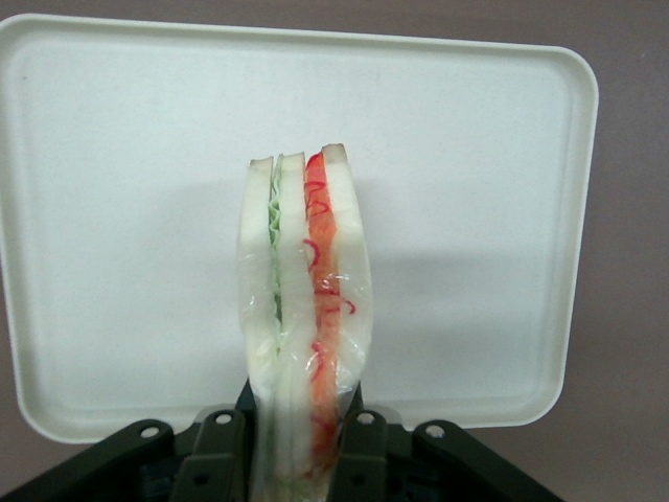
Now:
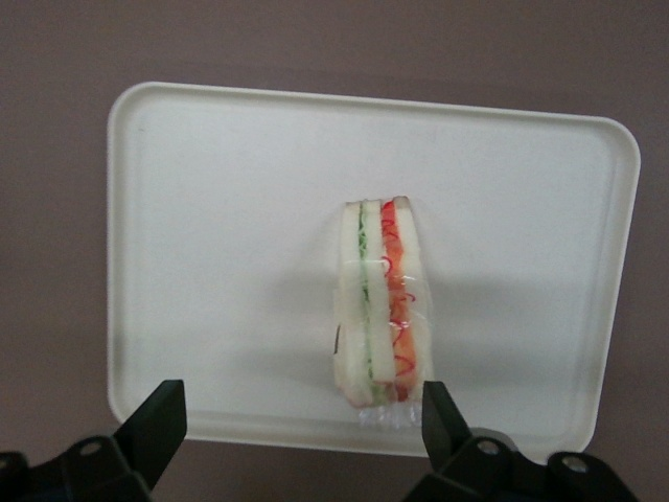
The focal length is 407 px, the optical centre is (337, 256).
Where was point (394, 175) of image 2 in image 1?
[336, 121]
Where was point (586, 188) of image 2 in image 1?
[544, 128]
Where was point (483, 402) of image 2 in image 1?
[447, 366]
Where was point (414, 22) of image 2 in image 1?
out of view
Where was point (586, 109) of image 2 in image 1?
[541, 39]
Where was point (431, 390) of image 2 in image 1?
on the gripper
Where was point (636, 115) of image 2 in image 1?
[592, 44]
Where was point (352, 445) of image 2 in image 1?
hidden
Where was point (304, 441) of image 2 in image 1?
hidden
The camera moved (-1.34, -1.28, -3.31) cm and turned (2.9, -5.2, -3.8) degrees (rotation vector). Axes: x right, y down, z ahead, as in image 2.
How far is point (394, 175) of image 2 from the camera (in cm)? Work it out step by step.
Same point in image 1: (336, 121)
Lens distortion: small
With the camera's turn undone = (336, 121) rotated by (-2.9, 5.2, 3.8) degrees = (381, 144)
Shift in y = 144 - 175 = -31 px
Pixels from centre = 144 - 256 = -112 px
Depth = (focal length × move down - pixels from centre × move ahead) / shift = (407 × (-1.28) - (-112) × (-3.31)) / (-31) = (-520.96 - 370.72) / (-31) = -891.68 / (-31) = 28.8 cm
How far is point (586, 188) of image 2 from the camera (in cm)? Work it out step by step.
Same point in image 1: (544, 128)
Lens distortion: small
With the camera's turn undone = (544, 128) rotated by (-2.9, 5.2, 3.8) degrees = (597, 160)
Shift in y = 160 - 188 = -28 px
Pixels from centre = 160 - 256 = -96 px
Depth = (focal length × move down - pixels from centre × move ahead) / shift = (407 × (-1.28) - (-96) × (-3.31)) / (-28) = (-520.96 - 317.76) / (-28) = -838.72 / (-28) = 30.0 cm
